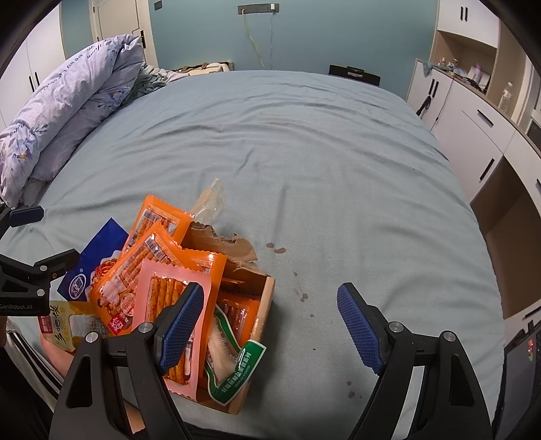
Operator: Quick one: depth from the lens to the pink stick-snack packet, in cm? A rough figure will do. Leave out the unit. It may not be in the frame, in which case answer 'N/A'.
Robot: 14
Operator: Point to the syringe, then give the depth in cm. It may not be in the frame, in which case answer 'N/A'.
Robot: N/A
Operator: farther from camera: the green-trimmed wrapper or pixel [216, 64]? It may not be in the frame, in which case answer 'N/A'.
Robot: pixel [216, 64]
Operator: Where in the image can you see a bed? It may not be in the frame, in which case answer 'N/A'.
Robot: [304, 162]
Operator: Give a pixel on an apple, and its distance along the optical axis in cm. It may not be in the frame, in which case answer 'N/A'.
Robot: N/A
